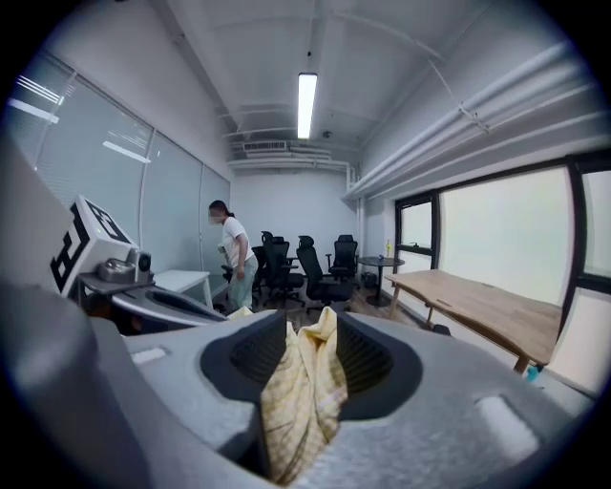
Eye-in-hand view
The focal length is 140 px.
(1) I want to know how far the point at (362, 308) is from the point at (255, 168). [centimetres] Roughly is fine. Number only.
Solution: 401
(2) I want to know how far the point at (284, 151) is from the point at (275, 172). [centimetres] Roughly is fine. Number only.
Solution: 69
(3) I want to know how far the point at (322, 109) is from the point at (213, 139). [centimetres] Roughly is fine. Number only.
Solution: 221
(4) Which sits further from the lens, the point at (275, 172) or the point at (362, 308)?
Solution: point at (275, 172)
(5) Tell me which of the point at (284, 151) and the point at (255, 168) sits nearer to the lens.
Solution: point at (284, 151)
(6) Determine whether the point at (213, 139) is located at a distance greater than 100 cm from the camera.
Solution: yes
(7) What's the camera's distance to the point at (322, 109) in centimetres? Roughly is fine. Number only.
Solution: 213
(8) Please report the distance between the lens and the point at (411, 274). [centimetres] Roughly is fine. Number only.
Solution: 140
